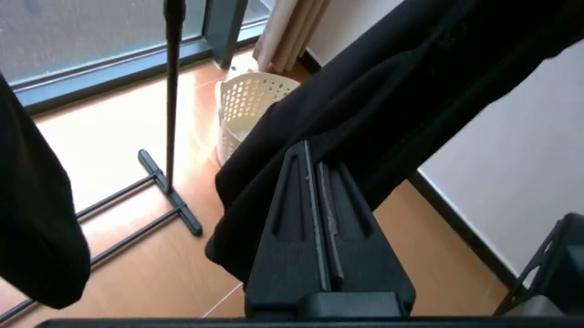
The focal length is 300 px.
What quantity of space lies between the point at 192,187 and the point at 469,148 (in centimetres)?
122.6

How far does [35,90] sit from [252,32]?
1042 mm

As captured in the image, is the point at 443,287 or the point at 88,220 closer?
the point at 88,220

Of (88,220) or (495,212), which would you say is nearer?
(88,220)

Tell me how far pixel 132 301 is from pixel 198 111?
0.812 m

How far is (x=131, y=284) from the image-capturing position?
94.7 cm

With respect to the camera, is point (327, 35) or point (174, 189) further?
point (327, 35)

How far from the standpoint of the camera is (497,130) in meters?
1.229

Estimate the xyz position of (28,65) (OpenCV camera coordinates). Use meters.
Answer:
(-0.921, -0.352, 1.038)

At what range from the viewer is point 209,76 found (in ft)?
4.901

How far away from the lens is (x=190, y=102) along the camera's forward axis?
4.526ft

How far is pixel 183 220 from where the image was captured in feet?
3.605

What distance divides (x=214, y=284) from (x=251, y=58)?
1.175m

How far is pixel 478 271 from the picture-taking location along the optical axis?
1.473m

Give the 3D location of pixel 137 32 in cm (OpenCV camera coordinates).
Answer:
(-63.5, -55.4, 123.0)

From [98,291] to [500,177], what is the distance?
1.610 metres

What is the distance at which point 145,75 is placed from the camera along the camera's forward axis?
132.1cm

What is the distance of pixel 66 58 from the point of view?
43.84 inches

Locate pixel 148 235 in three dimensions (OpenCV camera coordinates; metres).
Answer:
(-0.495, 0.249, 1.036)

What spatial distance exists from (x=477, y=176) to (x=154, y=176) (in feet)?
4.627

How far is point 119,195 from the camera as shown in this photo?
1056mm
